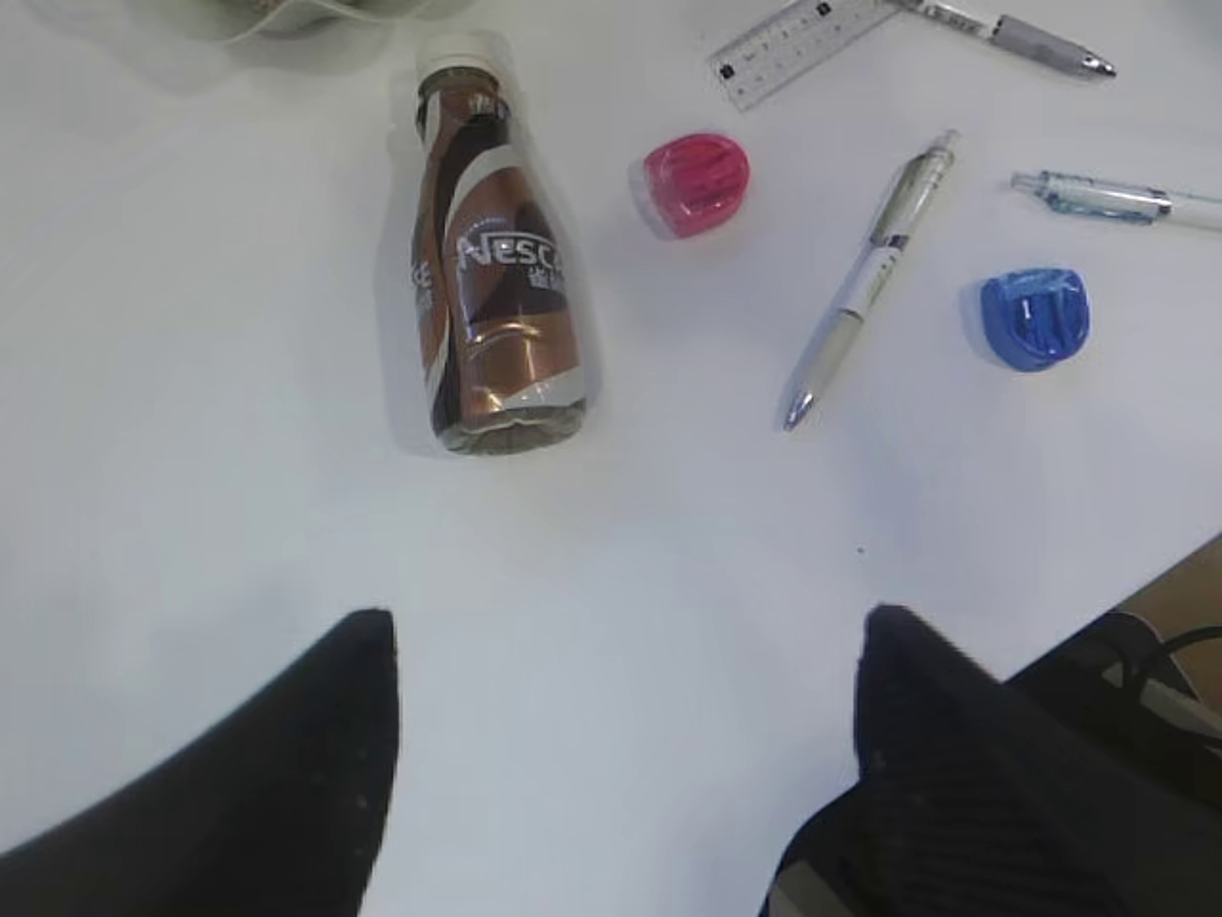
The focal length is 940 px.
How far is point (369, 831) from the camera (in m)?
0.108
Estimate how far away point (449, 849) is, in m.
0.351
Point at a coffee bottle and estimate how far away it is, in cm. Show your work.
Position in the image: (499, 342)
Edges: (415, 254), (553, 231)
Size in pixels = √((553 - 415)² + (254 - 231)²) = 140 px
Physical size ≈ 5.2 cm
Depth = focal length × physical size / size in pixels = 940 × 5.2 / 140 = 34.9 cm
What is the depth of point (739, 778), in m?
0.356
